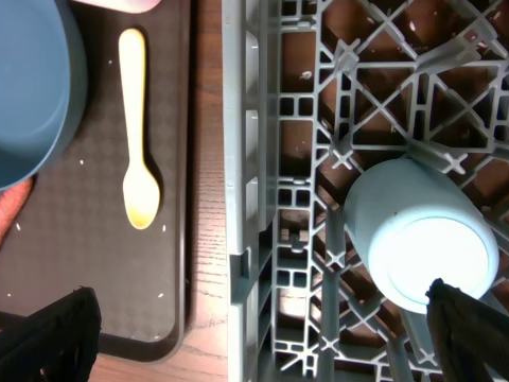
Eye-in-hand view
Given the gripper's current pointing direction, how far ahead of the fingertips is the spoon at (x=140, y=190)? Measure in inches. 7.6
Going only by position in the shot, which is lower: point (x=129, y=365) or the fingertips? point (x=129, y=365)
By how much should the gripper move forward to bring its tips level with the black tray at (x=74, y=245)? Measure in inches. 7.9
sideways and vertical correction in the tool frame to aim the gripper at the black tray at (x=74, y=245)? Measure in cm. left by 17.5 and down by 11.3
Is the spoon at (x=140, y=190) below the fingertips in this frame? no
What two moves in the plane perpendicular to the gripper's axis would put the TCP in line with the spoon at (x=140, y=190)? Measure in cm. left by 10.0 and down by 5.1
